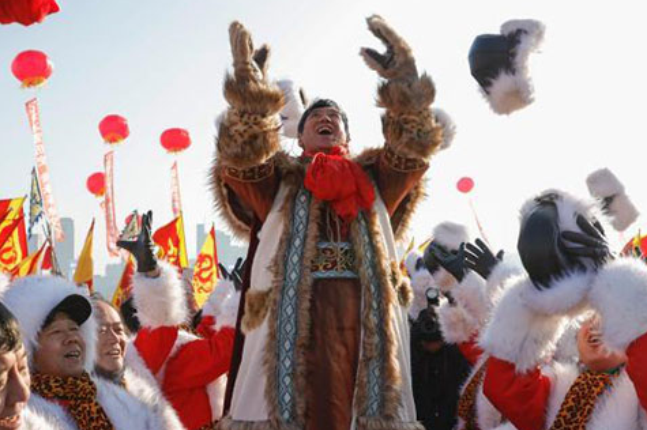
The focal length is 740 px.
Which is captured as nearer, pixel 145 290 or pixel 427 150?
pixel 427 150

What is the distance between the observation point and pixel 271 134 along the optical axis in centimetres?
353

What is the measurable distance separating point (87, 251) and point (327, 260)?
791cm

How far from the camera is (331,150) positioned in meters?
3.87

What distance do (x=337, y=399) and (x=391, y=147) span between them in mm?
1261

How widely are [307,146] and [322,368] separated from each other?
1216mm

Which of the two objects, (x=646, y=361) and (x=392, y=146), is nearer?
(x=646, y=361)

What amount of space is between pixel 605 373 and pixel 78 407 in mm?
1760

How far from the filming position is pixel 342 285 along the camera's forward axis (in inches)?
142

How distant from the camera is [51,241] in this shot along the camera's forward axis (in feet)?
36.6

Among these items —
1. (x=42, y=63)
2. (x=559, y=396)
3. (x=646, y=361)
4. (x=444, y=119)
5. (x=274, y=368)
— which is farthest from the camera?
(x=42, y=63)

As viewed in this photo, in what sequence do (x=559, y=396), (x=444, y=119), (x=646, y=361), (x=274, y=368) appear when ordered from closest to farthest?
1. (x=646, y=361)
2. (x=559, y=396)
3. (x=274, y=368)
4. (x=444, y=119)

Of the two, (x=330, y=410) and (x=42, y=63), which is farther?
(x=42, y=63)

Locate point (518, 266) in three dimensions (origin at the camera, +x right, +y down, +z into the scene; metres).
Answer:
(1.09, 0.29, 4.11)

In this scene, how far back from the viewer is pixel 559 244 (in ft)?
7.84

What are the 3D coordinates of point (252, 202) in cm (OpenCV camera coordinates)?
(-36, -6, 380)

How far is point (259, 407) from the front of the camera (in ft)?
11.2

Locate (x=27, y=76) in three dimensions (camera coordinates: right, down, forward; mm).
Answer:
(-4586, -2136, 11645)

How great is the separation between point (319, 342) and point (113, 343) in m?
1.02

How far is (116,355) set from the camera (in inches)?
115

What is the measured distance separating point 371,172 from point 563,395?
65.5 inches

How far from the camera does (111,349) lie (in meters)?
2.90

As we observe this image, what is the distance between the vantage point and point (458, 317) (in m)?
4.82
